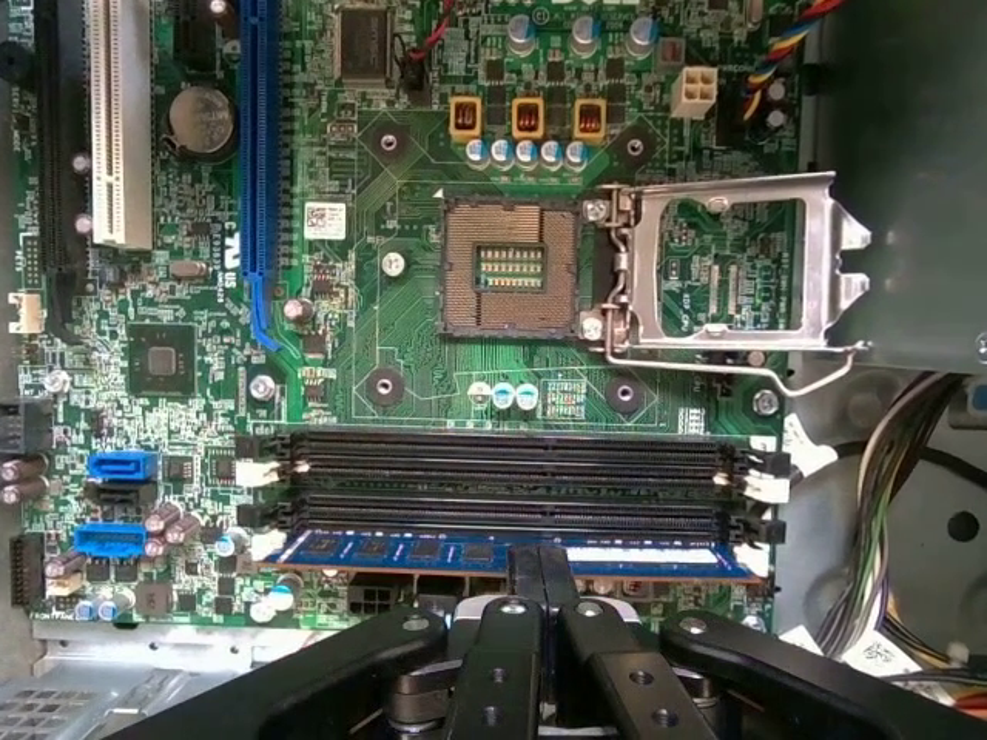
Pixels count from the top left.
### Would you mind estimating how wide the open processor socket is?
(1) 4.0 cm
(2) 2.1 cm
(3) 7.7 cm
(1) 4.0 cm

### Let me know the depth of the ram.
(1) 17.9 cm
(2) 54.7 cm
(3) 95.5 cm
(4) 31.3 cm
(1) 17.9 cm

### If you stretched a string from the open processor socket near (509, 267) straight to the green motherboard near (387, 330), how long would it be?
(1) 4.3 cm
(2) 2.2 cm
(1) 4.3 cm

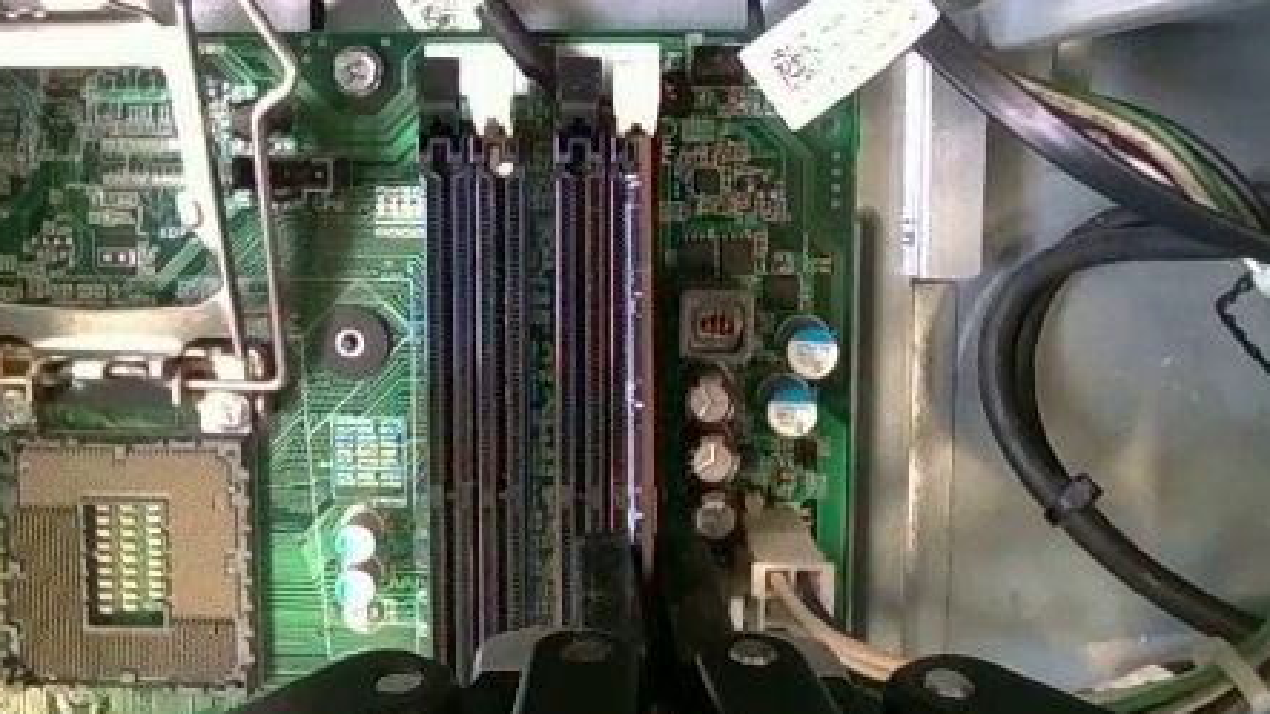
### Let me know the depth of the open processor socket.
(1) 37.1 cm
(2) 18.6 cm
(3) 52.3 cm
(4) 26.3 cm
(2) 18.6 cm

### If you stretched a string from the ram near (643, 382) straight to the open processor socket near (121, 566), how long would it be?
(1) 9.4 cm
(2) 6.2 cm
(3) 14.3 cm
(1) 9.4 cm

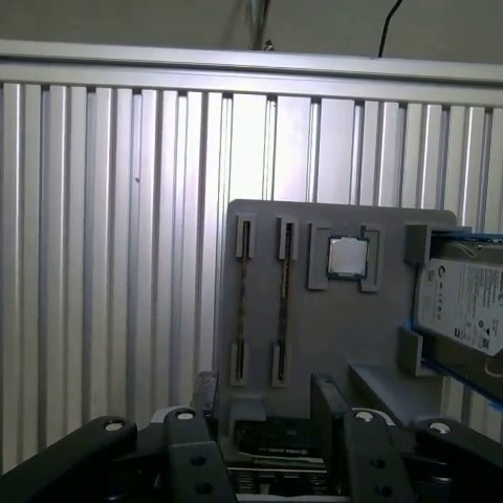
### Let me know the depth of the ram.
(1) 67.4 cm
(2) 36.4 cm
(2) 36.4 cm

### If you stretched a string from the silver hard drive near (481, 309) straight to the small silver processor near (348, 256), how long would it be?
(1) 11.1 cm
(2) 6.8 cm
(1) 11.1 cm

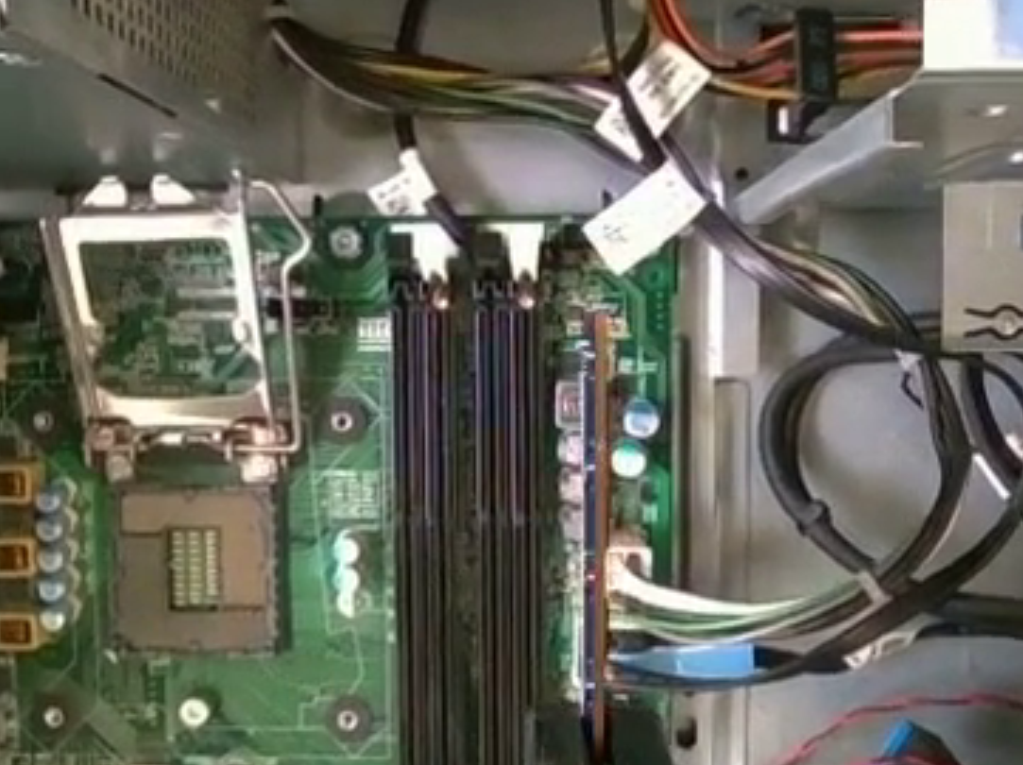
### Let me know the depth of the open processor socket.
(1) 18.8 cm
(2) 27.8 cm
(2) 27.8 cm

